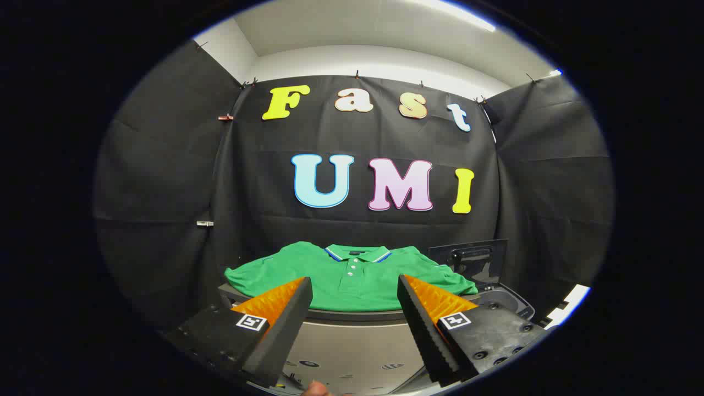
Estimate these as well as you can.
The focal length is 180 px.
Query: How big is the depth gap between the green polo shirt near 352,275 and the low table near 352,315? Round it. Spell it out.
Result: Four inches.
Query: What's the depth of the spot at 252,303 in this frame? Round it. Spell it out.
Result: Three inches.
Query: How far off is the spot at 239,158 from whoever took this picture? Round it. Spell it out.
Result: Thirty-four inches.
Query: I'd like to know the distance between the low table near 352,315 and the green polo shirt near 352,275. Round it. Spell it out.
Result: Four inches.
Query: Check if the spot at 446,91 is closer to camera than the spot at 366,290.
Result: No.
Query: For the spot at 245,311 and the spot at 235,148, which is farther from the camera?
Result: The spot at 235,148.
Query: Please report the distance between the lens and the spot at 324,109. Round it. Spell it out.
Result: Thirty-six inches.
